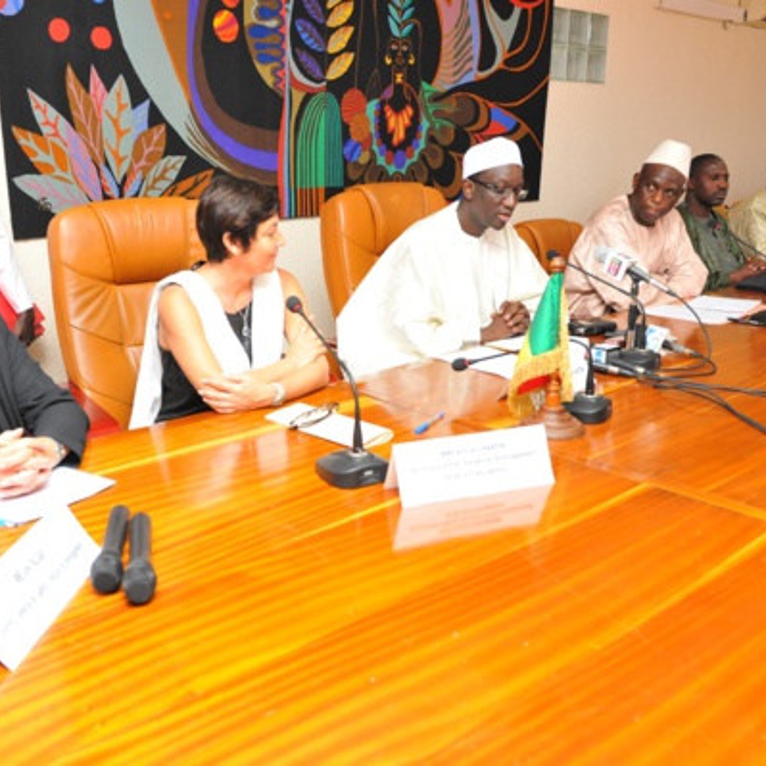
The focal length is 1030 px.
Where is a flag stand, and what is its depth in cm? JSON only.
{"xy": [559, 348], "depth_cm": 203.8}
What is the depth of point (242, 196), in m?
2.504
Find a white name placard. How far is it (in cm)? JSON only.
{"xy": [25, 588], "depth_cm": 143.3}
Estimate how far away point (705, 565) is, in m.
1.570
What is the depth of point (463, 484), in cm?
177.9
